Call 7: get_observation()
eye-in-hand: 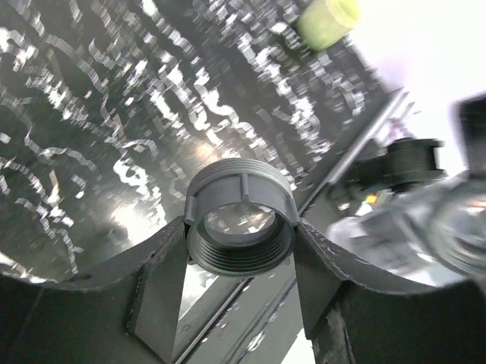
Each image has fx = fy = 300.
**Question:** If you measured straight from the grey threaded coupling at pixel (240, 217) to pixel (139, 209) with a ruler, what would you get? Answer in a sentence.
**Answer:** A string stretched from the grey threaded coupling at pixel (240, 217) to pixel (139, 209) would measure 5.7 inches.

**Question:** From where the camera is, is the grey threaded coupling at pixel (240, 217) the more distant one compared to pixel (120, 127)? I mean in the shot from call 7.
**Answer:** yes

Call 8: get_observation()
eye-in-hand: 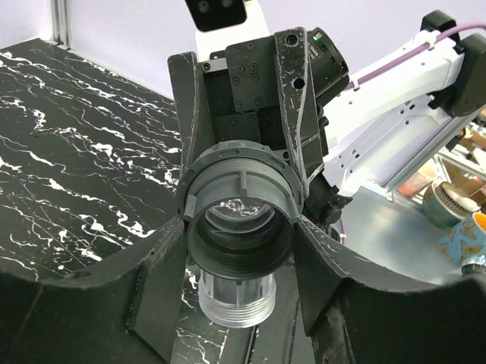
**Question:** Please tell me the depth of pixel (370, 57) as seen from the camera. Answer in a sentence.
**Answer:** The estimated depth of pixel (370, 57) from the camera is 26.3 inches.

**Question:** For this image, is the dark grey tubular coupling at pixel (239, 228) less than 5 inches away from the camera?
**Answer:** no

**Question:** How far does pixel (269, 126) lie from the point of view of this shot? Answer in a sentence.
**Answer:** Measured from the camera, pixel (269, 126) is 9.3 inches away.

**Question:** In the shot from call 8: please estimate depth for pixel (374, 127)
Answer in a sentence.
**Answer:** Looking through the camera, pixel (374, 127) is about 18.5 inches away.

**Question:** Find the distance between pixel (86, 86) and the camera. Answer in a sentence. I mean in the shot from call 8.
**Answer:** From the lens, pixel (86, 86) is about 27.4 inches away.

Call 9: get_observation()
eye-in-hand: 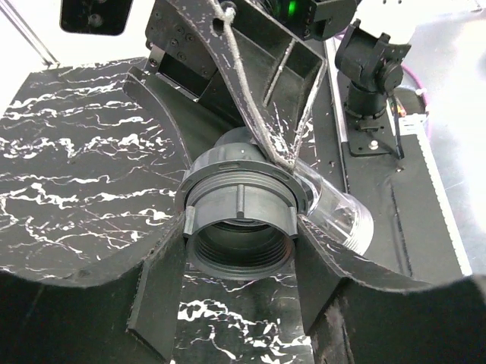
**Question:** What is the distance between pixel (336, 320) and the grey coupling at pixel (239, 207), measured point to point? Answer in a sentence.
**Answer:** Between pixel (336, 320) and the grey coupling at pixel (239, 207), the distance is 2.2 inches.

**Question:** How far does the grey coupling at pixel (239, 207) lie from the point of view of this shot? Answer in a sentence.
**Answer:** The grey coupling at pixel (239, 207) appears at a camera distance of 4.7 inches.

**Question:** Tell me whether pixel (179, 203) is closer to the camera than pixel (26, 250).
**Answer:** yes

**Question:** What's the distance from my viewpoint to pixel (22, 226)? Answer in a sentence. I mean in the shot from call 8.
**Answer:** The z-distance from the camera to pixel (22, 226) is 17.0 inches.

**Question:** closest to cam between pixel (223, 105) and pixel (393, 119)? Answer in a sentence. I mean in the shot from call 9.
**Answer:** Comparing how far pixel (223, 105) and pixel (393, 119) are from the camera, the nearer is pixel (223, 105).

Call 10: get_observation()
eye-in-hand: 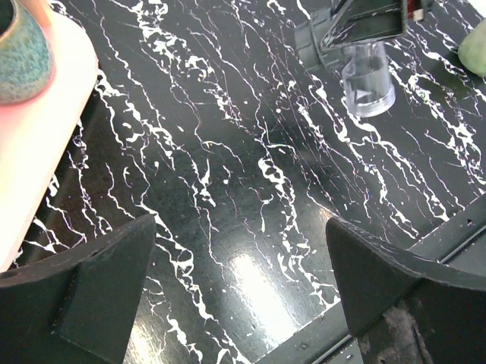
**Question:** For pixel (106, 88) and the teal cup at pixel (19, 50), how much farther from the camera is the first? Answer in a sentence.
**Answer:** The range offset of pixel (106, 88) beyond the teal cup at pixel (19, 50) is 4.3 inches.

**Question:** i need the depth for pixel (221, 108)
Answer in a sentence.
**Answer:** Pixel (221, 108) appears at a camera distance of 16.4 inches.

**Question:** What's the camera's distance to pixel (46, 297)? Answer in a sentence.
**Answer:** The depth of pixel (46, 297) is 2.7 inches.

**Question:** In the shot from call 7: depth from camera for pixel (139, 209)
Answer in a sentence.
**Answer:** Pixel (139, 209) appears at a camera distance of 14.6 inches.

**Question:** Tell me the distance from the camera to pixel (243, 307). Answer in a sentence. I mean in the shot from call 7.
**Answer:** Pixel (243, 307) is at a depth of 16.4 inches.

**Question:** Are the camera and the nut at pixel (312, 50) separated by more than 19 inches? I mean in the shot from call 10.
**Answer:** no

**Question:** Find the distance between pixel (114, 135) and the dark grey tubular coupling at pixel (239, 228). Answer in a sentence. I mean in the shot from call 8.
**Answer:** Going straight from pixel (114, 135) to the dark grey tubular coupling at pixel (239, 228) covers 21.8 inches.

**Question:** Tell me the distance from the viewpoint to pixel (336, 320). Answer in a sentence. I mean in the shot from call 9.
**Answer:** Looking through the camera, pixel (336, 320) is about 3.1 inches away.

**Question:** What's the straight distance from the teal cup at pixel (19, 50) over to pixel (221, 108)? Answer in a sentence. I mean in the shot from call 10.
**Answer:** Going straight from the teal cup at pixel (19, 50) to pixel (221, 108) covers 9.0 inches.

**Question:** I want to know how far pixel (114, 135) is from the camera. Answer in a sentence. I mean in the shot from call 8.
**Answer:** The photo places pixel (114, 135) at a depth of 24.4 inches.

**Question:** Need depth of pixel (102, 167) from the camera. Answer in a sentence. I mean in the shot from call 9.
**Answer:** The distance between the lens and pixel (102, 167) is 21.5 inches.

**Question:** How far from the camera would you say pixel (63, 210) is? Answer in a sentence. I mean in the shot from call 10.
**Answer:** The distance between the lens and pixel (63, 210) is 13.3 inches.

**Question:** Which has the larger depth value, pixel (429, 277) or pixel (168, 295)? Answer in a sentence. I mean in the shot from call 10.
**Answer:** Comparing how far pixel (429, 277) and pixel (168, 295) are from the camera, the farther is pixel (168, 295).

